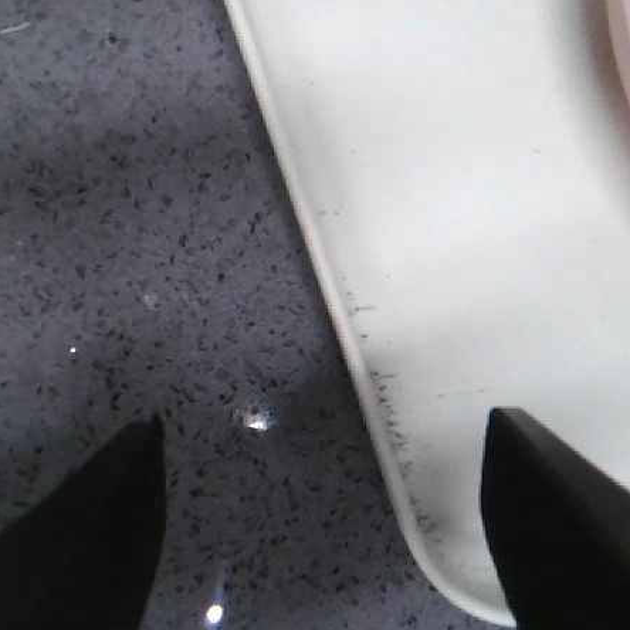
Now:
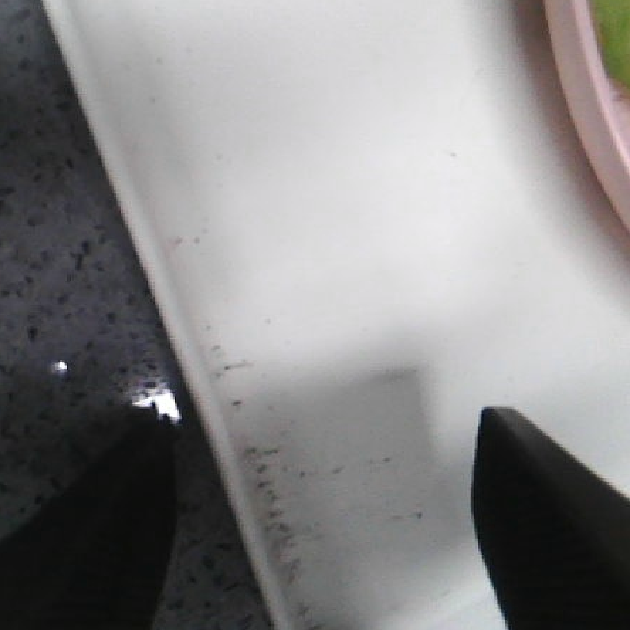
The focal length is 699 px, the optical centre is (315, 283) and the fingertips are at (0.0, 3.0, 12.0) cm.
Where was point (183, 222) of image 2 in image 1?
[327, 199]
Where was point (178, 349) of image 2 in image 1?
[326, 295]
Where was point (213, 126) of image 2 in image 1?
[349, 130]
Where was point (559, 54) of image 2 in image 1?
[624, 75]
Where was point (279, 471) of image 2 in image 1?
[395, 391]
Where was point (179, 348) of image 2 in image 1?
[327, 294]
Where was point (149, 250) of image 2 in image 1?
[307, 221]
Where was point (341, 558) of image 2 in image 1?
[443, 465]
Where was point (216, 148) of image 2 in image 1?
[351, 145]
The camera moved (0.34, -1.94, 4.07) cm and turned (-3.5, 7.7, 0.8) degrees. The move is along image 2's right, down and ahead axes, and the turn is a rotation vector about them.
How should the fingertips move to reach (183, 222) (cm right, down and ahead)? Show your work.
Match in image 1: (327, 199)
Lens distortion: small
Without the rotation = (327, 199) rotated by (3.5, -7.7, -0.8) degrees = (231, 155)
Shift in y = 155 - 222 = -67 px
Pixels from centre = 155 - 283 = -128 px
Depth = (focal length · move down - pixels from centre · move ahead) / shift = (699 · (-1.94) - (-128) · 4.07) / (-67) = (-1356.06 - (-520.96)) / (-67) = -835.1 / (-67) = 12.5 cm
Right of the camera = (x - centre x) · depth / focal length = (183 - 315) · 12.5 / 699 = -2.4 cm
Down from the camera = (y - centre y) · depth / focal length = (222 - 283) · 12.5 / 699 = -1.1 cm
From the fingertips = (right, down, depth) - fingertips = (-2.4, -1.1, 12.5) - (0.0, 3.0, 12.0) = (-2.4, -4.1, 0.5) cm
Is that point where the fingertips would close? no
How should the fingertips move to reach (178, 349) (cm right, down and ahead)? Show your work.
Match in image 1: (326, 295)
Lens distortion: small
Without the rotation = (326, 295) rotated by (3.5, -7.7, -0.8) degrees = (231, 253)
Shift in y = 253 - 349 = -96 px
Pixels from centre = 253 - 283 = -30 px
Depth = (focal length · move down - pixels from centre · move ahead) / shift = (699 · (-1.94) - (-30) · 4.07) / (-96) = (-1356.06 - (-122.1)) / (-96) = -1233.96 / (-96) = 12.9 cm
Right of the camera = (x - centre x) · depth / focal length = (178 - 315) · 12.9 / 699 = -2.5 cm
Down from the camera = (y - centre y) · depth / focal length = (349 - 283) · 12.9 / 699 = 1.2 cm
From the fingertips = (right, down, depth) - fingertips = (-2.5, 1.2, 12.9) - (0.0, 3.0, 12.0) = (-2.5, -1.8, 0.9) cm
Is that point where the fingertips would close? maybe
